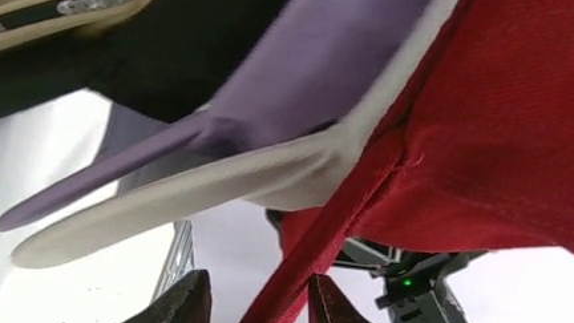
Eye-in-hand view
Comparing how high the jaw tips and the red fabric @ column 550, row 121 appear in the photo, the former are lower.
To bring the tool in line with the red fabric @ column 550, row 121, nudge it right.
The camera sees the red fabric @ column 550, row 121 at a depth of 10.7 centimetres.
